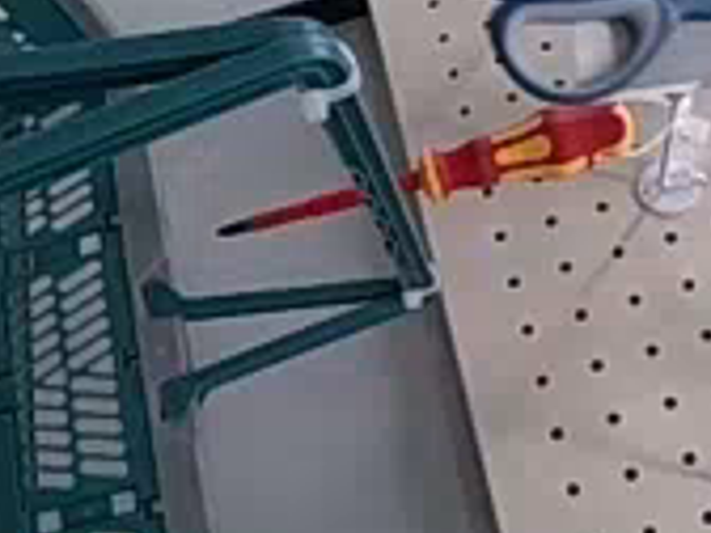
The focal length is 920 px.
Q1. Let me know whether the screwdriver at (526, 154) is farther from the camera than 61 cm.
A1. no

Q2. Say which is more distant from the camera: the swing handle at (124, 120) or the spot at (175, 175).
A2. The spot at (175, 175) is further away.

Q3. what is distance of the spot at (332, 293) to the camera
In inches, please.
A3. About 15.6 in.

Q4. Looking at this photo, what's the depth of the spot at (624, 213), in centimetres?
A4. The spot at (624, 213) sits about 49.0 cm away.

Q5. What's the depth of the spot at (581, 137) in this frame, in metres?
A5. The camera is 0.415 m from the spot at (581, 137).

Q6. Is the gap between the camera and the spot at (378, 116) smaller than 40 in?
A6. yes

